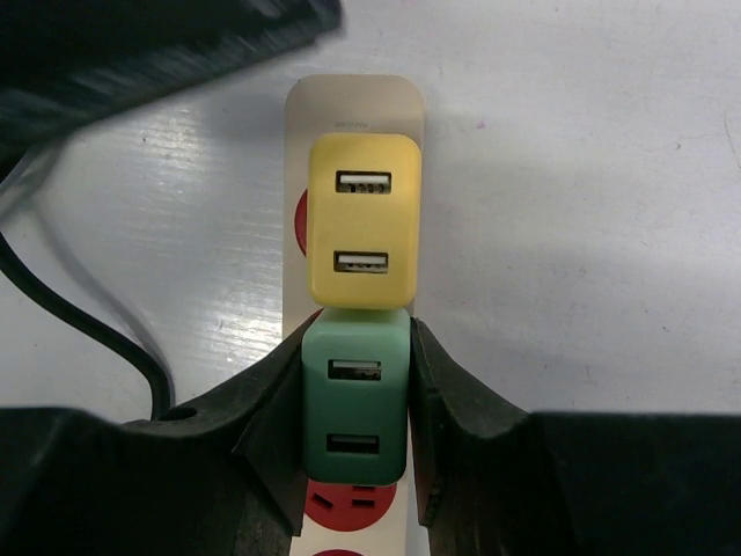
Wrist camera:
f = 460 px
Operator: If this image loads line by line from the top down, which of the yellow plug seen at (365, 220) or the white power strip seen at (357, 102) appears on screen first?
Robot: The white power strip
Operator: Suppose the white power strip seen at (357, 102) and the yellow plug seen at (365, 220) were shifted, keeping their distances from the camera, so it looked straight through both. Which would be at the back, the yellow plug seen at (365, 220) or the white power strip seen at (357, 102)?
Robot: The white power strip
Operator: Imagine walking toward the camera from a point far beyond both objects along its line of sight. Which would you reach first, the green plug seen at (354, 400) or the white power strip seen at (357, 102)?
Robot: The white power strip
